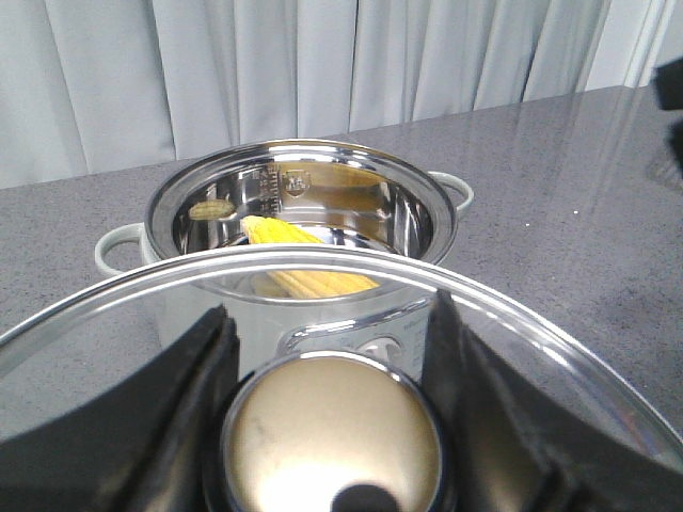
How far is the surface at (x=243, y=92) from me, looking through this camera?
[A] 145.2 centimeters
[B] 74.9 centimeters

[B]

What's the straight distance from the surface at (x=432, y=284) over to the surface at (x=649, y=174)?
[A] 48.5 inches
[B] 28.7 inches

[B]

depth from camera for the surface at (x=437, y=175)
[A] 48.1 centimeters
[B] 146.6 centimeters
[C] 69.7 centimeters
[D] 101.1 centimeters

[A]

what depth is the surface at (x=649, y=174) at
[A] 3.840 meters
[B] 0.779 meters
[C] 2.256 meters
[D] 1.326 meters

[B]

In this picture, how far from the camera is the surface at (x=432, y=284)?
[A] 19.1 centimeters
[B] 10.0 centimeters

[A]

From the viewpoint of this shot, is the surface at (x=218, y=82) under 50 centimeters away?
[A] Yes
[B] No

[B]

